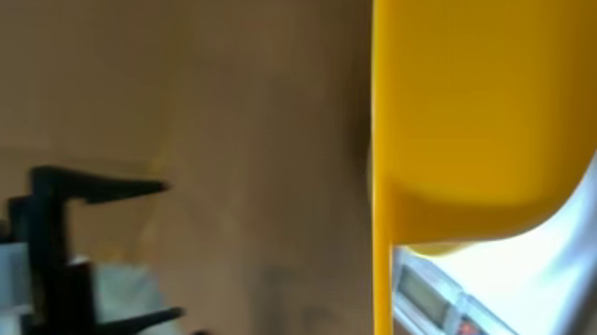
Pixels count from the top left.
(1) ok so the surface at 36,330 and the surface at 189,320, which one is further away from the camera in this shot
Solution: The surface at 189,320
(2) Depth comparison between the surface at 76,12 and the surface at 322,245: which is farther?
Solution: The surface at 76,12
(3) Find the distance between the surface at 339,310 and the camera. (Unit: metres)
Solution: Roughly 0.529 metres
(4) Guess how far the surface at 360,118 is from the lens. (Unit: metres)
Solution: Roughly 0.535 metres
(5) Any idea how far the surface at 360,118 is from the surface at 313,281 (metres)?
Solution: Roughly 0.175 metres
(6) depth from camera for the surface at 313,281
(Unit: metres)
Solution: Roughly 0.575 metres
